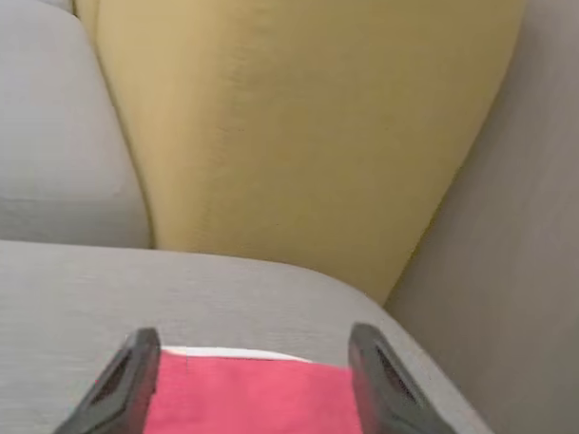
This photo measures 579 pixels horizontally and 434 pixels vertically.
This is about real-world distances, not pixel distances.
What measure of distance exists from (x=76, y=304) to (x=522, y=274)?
1.418 ft

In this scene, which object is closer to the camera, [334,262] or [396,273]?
[334,262]

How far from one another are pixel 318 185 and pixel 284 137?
0.207 ft

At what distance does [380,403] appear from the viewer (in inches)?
3.36

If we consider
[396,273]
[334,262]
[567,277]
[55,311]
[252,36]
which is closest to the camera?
[55,311]

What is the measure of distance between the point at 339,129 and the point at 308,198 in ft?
0.228

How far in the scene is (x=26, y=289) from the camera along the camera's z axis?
10.22 inches

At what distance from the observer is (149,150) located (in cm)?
54.3

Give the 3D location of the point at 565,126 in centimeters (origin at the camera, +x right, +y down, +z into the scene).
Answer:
(25.2, -8.0, 47.2)

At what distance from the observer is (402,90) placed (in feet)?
1.540

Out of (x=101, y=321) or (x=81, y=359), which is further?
(x=101, y=321)

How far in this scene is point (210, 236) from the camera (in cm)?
47.9

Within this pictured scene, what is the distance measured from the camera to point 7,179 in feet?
1.428

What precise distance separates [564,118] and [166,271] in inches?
15.33

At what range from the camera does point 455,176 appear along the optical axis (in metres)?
0.584

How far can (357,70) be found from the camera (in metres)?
0.441

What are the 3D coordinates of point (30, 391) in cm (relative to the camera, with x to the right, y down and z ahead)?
(-11.7, 7.7, 19.2)
